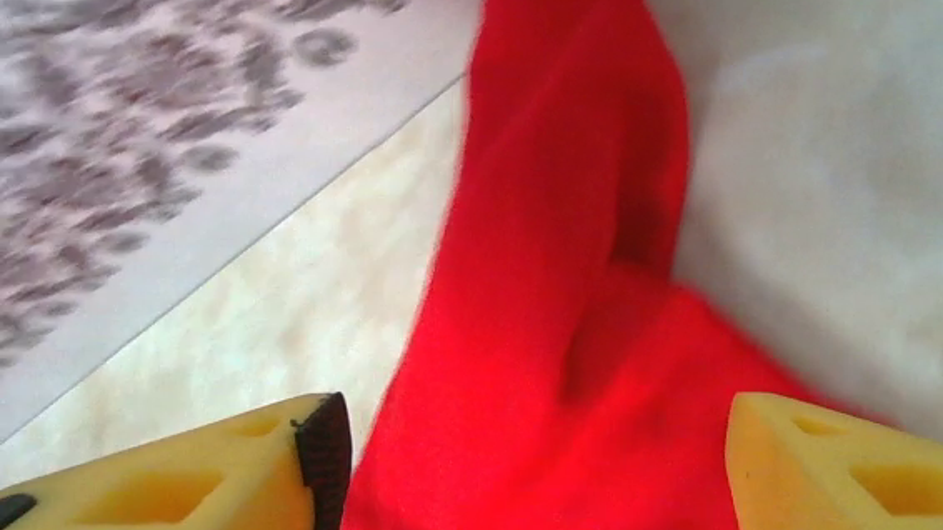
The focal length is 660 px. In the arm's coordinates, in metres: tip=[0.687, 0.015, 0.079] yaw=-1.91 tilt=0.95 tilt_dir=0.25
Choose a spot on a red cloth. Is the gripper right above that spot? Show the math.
Red cloth: pixel (550, 437)
Going straight down, the gripper lands at: (691, 411)
Offset right in the image ≈ -0.028 m
Offset up in the image ≈ -0.006 m
Image right, in the arm's axes = (cos(yaw), sin(yaw)) = (cos(-1.91), sin(-1.91)) = (-0.333, -0.943)
Image up, in the arm's axes = (-sin(yaw), cos(yaw)) = (0.943, -0.333)
Move = offset right * image right + offset up * image up = -0.028 * (-0.333, -0.943) + (-0.006) * (0.943, -0.333) = (0.004, 0.028) m
New position = tip + move = (0.687, 0.015) + (0.004, 0.028) = (0.691, 0.043) m
Length of the move = sqrt(0.004^2 + 0.028^2) = 0.028 m
Lined up (within 0.02 m)? 0.028 >= 0.02, so no
